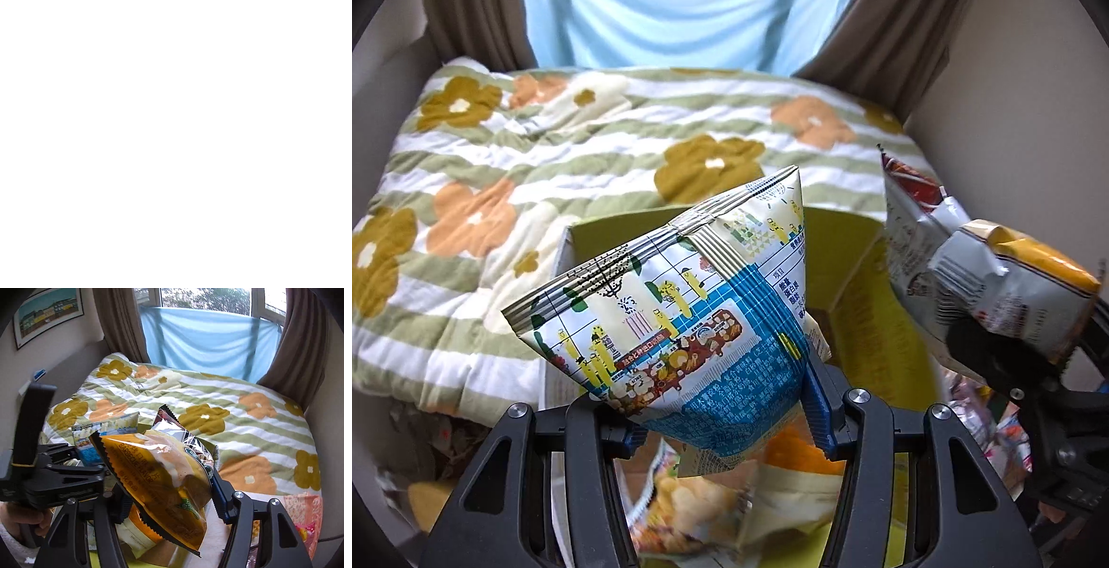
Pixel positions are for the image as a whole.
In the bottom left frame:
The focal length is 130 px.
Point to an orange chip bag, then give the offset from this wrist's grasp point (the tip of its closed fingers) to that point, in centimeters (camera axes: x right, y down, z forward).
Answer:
(158, 477), offset (-0.9, -1.3, -5.8)

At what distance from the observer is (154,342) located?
3.737ft

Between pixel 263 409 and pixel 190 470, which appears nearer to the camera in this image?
pixel 190 470

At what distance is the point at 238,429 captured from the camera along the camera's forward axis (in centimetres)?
61.0

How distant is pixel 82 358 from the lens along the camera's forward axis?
2.853ft

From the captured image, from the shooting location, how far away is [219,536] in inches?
8.43

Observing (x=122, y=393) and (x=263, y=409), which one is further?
(x=122, y=393)

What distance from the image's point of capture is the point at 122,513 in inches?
2.75

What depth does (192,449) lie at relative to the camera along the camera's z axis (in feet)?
0.331

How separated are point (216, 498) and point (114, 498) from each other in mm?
73

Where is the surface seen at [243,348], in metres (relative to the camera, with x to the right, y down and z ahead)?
(0.644, -0.784, 0.880)

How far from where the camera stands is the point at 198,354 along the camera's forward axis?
1.091 metres

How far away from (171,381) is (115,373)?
46.6 centimetres

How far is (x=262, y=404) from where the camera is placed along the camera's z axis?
2.334ft

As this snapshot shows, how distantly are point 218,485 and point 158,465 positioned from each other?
0.049 metres

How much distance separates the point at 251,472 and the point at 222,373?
40.67 inches

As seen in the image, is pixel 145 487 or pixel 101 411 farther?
pixel 101 411

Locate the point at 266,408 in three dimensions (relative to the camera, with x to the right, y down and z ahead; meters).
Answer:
(0.605, -0.166, 0.687)
